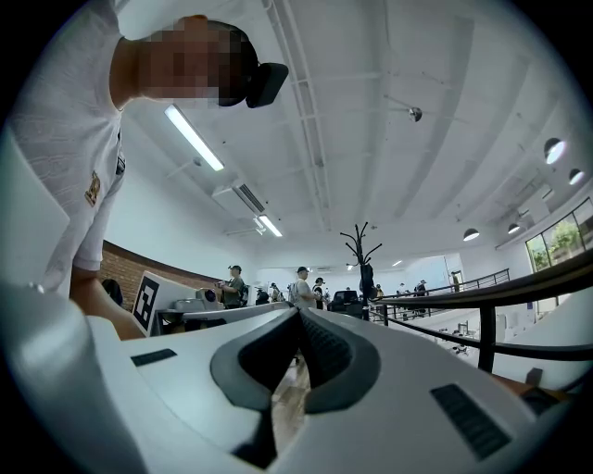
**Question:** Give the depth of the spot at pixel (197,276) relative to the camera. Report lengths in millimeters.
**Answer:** The depth is 3299 millimeters.

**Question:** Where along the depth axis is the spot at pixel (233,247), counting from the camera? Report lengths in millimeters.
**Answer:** Depth: 4586 millimeters.

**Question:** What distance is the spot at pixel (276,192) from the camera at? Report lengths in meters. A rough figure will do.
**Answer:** 3.58 meters from the camera.

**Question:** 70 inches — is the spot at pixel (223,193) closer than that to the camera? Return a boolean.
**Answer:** False

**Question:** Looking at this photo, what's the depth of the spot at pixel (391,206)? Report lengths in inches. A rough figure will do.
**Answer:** Around 165 inches.

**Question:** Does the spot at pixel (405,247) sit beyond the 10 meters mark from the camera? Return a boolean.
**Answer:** False

